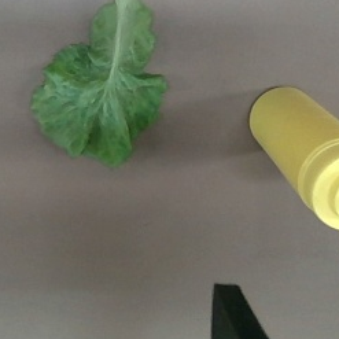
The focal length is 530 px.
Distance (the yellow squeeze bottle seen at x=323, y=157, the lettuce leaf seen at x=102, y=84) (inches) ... 8.1
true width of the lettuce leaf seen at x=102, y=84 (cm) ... 14.0
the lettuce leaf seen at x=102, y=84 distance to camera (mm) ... 495
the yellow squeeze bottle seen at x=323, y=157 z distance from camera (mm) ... 368
